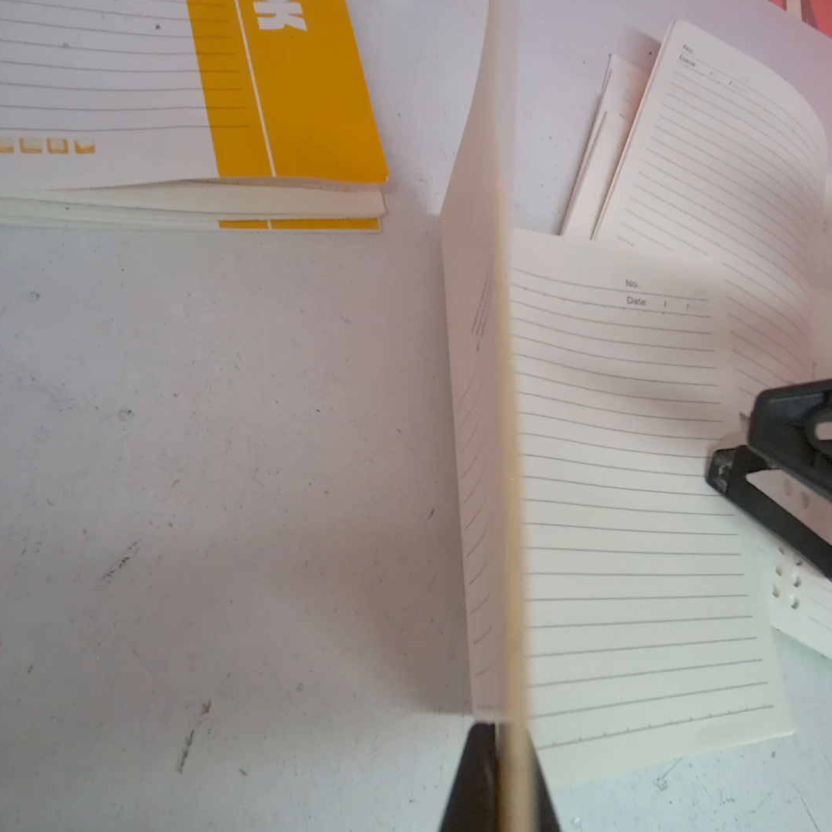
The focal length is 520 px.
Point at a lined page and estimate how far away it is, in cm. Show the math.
Pixel: (647, 639)
Endpoints: (582, 242), (667, 758)
Size in the image = √((667 - 582)² + (758 - 242)²) = 523 px
Physical size ≈ 21.1 cm
Depth = focal length · physical size / size in the image = 520 · 21.1 / 523 = 21.0 cm
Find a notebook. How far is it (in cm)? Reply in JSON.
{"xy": [127, 113], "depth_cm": 18.4}
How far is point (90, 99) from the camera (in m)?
0.183
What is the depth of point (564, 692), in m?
0.190
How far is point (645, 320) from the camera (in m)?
0.251
